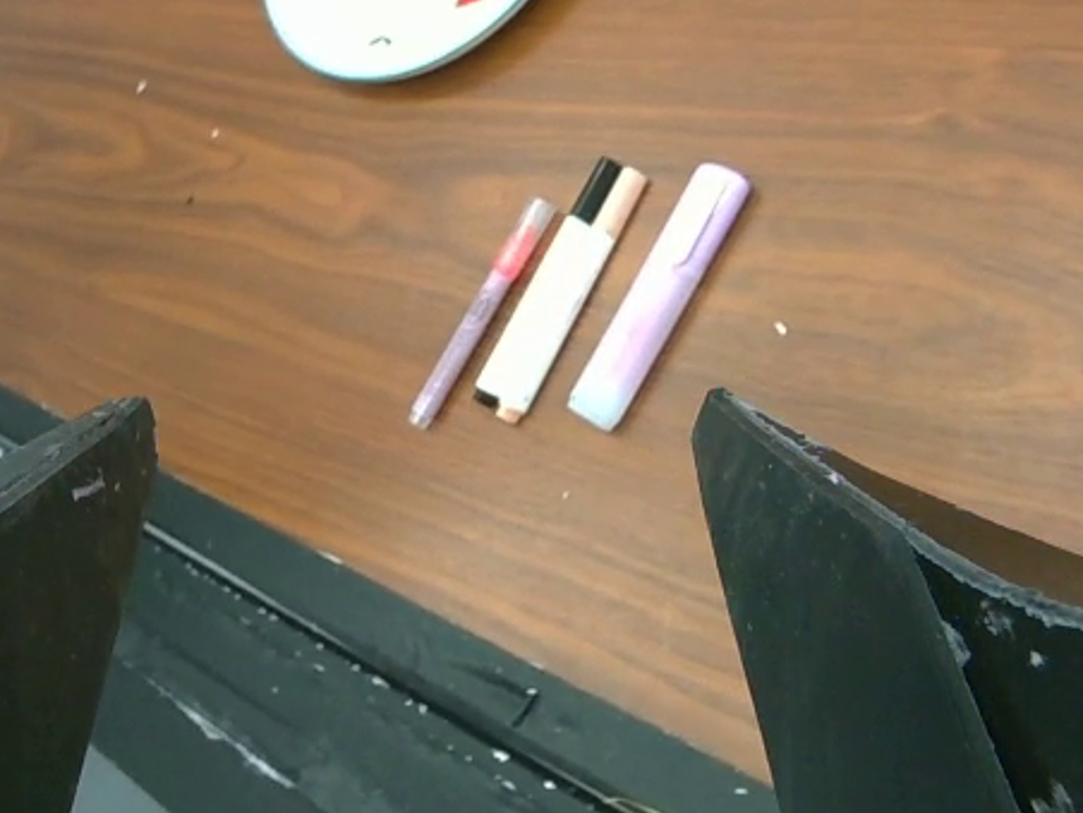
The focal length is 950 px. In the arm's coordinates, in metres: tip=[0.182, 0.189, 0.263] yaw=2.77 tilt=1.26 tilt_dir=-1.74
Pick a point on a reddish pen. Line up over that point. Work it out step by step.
Reddish pen: at (535, 219)
Going straight down, the gripper lands at: (781, 537)
Gap right in the image: about -0.091 m
Gap up in the image: about 0.146 m
Image right, in the arm's axes = (cos(yaw), sin(yaw)) = (cos(2.77), sin(2.77)) = (-0.932, 0.363)
Image up, in the arm's axes = (-sin(yaw), cos(yaw)) = (-0.363, -0.932)
Move = gap right * image right + gap up * image up = -0.091 * (-0.932, 0.363) + 0.146 * (-0.363, -0.932) = (0.032, -0.169) m
Goal = tip + move = (0.182, 0.189) + (0.032, -0.169) = (0.214, 0.020) m
Length of the move = sqrt(0.032^2 + (-0.169)^2) = 0.172 m
Already lined up (within 0.02 m)? 0.172 >= 0.02, so no
